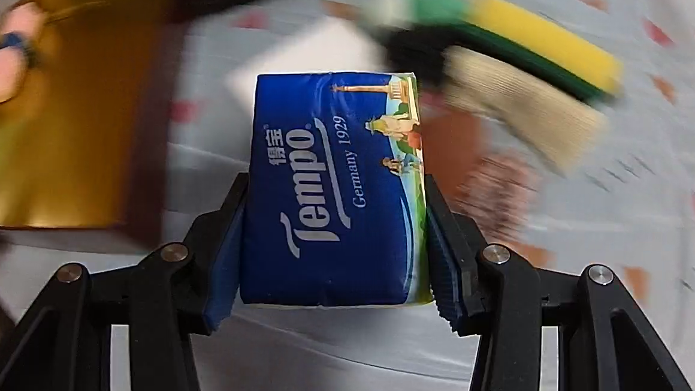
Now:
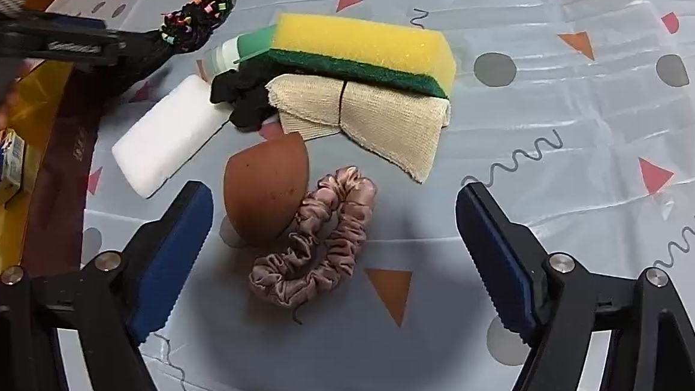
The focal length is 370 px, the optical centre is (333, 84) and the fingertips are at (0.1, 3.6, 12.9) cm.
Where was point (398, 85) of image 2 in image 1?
[568, 87]
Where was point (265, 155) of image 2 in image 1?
[450, 126]
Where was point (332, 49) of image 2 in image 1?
[524, 39]
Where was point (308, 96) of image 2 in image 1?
[489, 76]
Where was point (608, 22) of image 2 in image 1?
[683, 77]
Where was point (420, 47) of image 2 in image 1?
[598, 63]
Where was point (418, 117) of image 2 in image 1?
[577, 119]
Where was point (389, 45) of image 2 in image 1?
[571, 51]
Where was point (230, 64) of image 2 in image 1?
[403, 22]
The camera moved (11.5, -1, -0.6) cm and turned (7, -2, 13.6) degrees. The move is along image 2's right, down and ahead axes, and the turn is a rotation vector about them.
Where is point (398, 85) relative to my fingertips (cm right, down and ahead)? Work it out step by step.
Match in image 1: (568, 87)
Lens distortion: too large to triangulate
Estimated depth ≈ 19.2 cm
Right of the camera = (x - centre x) × depth / focal length = (398 - 333) × 19.2 / 370 = 3.4 cm
Down from the camera = (y - centre y) × depth / focal length = (85 - 84) × 19.2 / 370 = 0.1 cm
From the fingertips = (right, down, depth) - fingertips = (3.4, 0.1, 19.2) - (0.1, 3.6, 12.9) = (3.3, -3.5, 6.3) cm
Between the fingers? no
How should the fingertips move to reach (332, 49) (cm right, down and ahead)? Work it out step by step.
Match in image 1: (524, 39)
Lens distortion: too large to triangulate
Estimated depth ≈ 20.0 cm
Right of the camera = (x - centre x) × depth / focal length = (332 - 333) × 20.0 / 370 = -0.1 cm
Down from the camera = (y - centre y) × depth / focal length = (49 - 84) × 20.0 / 370 = -1.9 cm
From the fingertips = (right, down, depth) - fingertips = (-0.1, -1.9, 20.0) - (0.1, 3.6, 12.9) = (-0.2, -5.5, 7.1) cm
Between the fingers? no
